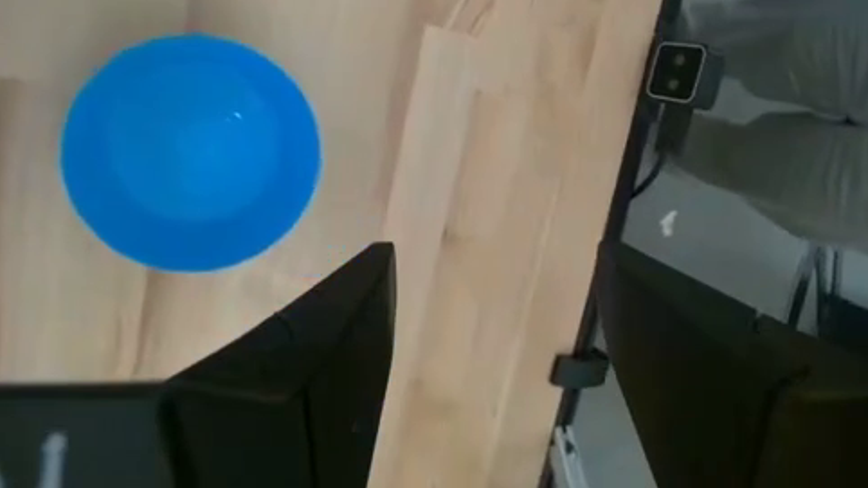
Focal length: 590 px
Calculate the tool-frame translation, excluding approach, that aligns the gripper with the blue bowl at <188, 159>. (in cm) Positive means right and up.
-15.6, -4.9

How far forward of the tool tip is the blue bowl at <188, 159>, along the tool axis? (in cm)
21.0

